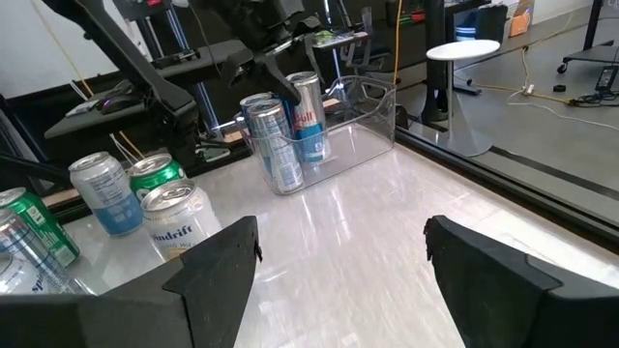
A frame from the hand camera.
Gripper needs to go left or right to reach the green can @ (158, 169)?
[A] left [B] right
A
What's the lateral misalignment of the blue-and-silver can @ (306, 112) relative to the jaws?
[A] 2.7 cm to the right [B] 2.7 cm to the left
B
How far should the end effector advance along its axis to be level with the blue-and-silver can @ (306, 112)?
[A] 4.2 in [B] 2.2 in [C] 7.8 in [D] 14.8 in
D
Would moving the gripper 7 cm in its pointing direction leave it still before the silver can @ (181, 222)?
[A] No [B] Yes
B
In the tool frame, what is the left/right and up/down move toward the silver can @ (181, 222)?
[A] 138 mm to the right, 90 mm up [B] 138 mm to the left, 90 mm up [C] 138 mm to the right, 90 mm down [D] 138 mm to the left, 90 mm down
D
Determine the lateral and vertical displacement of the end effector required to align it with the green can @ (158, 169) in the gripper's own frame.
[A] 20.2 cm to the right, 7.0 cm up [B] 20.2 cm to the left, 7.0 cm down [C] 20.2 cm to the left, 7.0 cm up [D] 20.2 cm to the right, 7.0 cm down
B
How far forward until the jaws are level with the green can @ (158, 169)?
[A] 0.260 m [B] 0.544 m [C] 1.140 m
A
